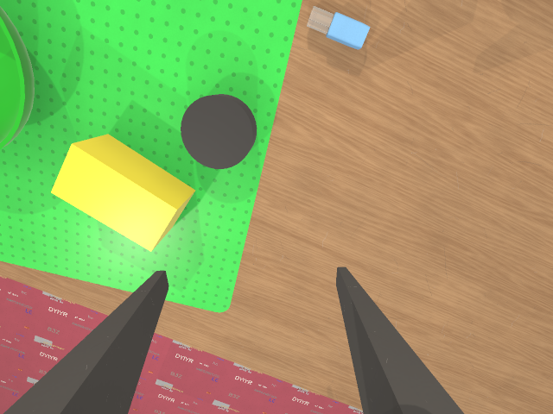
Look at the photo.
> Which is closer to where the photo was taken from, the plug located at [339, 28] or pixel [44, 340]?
the plug located at [339, 28]
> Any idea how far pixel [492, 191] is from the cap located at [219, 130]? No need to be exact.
22cm
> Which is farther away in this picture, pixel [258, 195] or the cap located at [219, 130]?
pixel [258, 195]
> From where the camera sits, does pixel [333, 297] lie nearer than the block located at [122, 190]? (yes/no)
no
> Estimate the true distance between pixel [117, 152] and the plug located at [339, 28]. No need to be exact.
19cm
